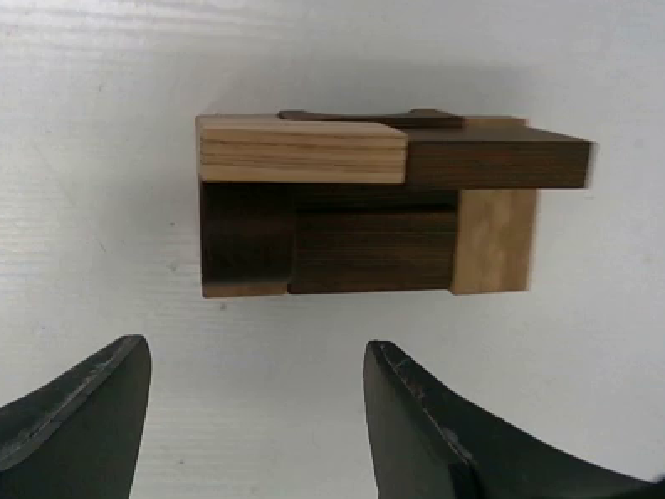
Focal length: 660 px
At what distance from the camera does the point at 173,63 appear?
About 8.9 in from the camera.

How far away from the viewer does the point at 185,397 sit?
Depth: 10.4 in.

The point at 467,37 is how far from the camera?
9.7 in or so.

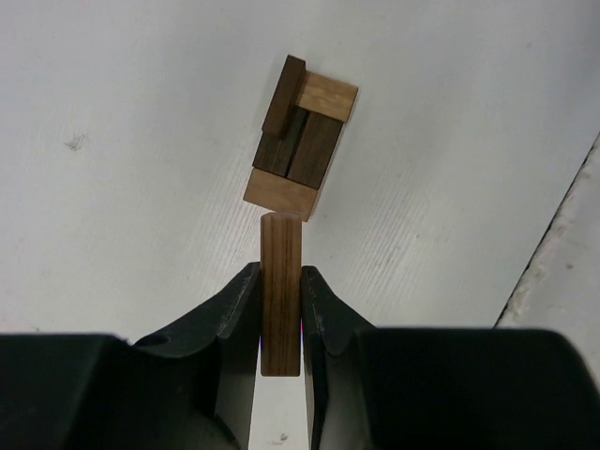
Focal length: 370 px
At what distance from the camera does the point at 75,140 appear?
About 13.5 in from the camera.

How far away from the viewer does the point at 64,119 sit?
Depth: 13.4 in.

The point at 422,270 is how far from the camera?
13.7 in or so.

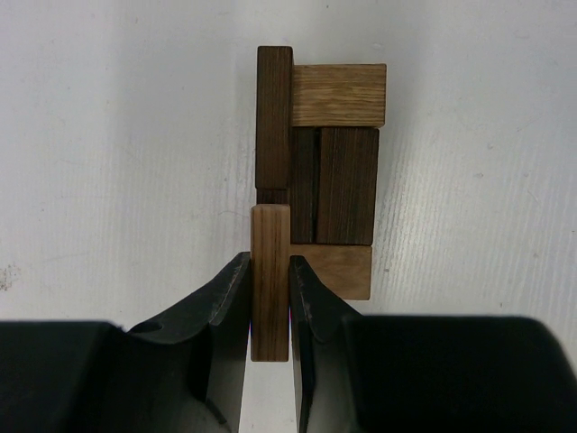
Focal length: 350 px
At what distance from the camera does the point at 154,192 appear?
About 8.4 in from the camera.

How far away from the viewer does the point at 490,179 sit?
Depth: 8.0 in.

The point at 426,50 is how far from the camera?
7.6 in or so.

